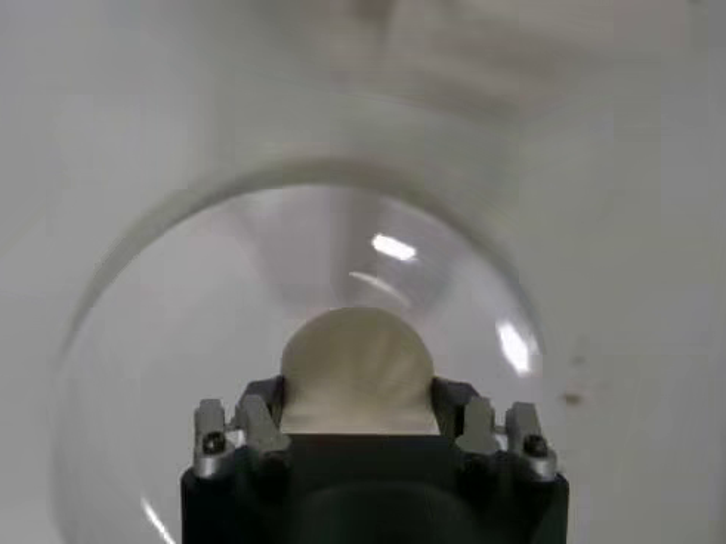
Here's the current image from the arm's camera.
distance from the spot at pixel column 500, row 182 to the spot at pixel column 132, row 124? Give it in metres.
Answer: 0.25m
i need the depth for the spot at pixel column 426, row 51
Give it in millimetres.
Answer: 343mm
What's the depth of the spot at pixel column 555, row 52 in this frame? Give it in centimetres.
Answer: 37cm
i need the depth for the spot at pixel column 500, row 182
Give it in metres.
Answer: 0.36m
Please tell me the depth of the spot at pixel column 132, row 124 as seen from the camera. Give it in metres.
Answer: 0.30m
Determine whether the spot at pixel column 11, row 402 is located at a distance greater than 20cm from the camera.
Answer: yep
